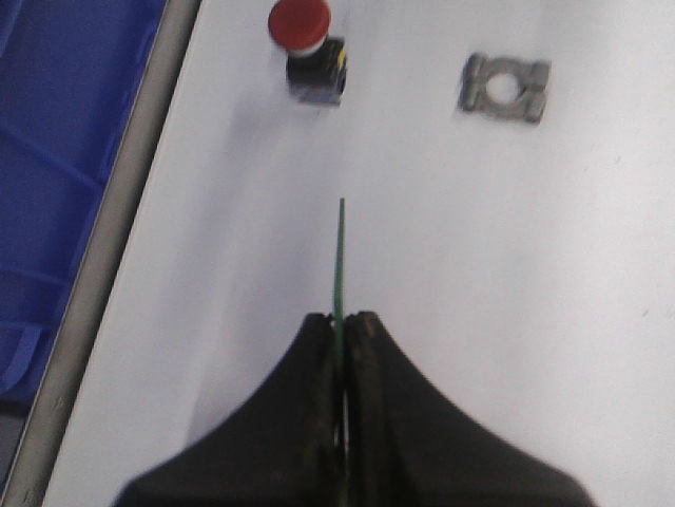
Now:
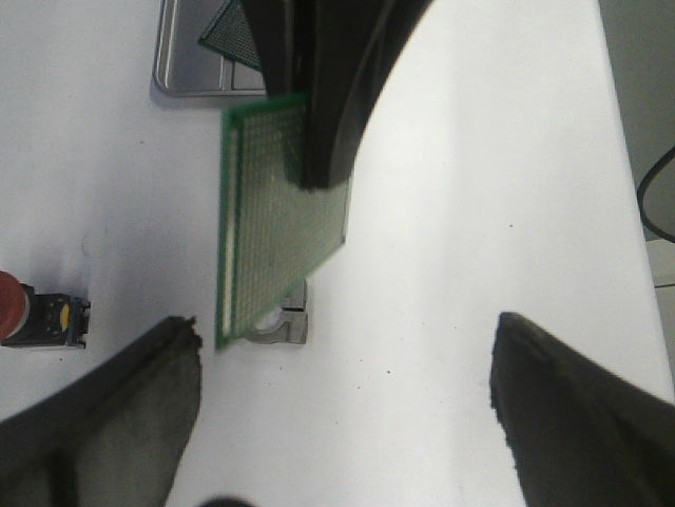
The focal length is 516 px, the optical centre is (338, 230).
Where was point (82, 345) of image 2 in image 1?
[337, 104]
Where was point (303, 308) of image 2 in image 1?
[545, 89]
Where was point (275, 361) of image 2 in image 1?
[508, 137]
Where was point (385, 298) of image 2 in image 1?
[626, 95]
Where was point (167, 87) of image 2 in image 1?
out of view
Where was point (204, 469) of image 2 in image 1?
[433, 213]
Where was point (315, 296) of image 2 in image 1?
[554, 86]
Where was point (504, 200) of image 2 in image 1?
out of view
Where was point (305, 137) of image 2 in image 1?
out of view
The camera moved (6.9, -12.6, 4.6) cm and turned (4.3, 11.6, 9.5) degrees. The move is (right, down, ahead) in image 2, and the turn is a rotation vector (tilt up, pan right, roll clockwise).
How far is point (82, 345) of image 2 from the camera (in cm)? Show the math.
In image 1: (337, 104)
Lens distortion: small
With the camera's turn undone = (337, 104) rotated by (-4.3, -11.6, -9.5) degrees = (214, 152)
Parallax in y = 152 - 345 = -193 px
Pixels from centre = 152 - 230 = -78 px
Depth = (focal length · move down - pixels from centre · move ahead) / parallax = (516 · (-12.6) - (-78) · 4.6) / (-193) = (-6501.6 - (-358.8)) / (-193) = -6142.8 / (-193) = 31.8 cm
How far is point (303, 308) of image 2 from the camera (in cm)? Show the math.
In image 1: (545, 89)
Lens distortion: small
With the camera's turn undone = (545, 89) rotated by (-4.3, -11.6, -9.5) degrees = (409, 115)
Parallax in y = 115 - 308 = -193 px
Pixels from centre = 115 - 230 = -115 px
Depth = (focal length · move down - pixels from centre · move ahead) / parallax = (516 · (-12.6) - (-115) · 4.6) / (-193) = (-6501.6 - (-529)) / (-193) = -5972.6 / (-193) = 30.9 cm
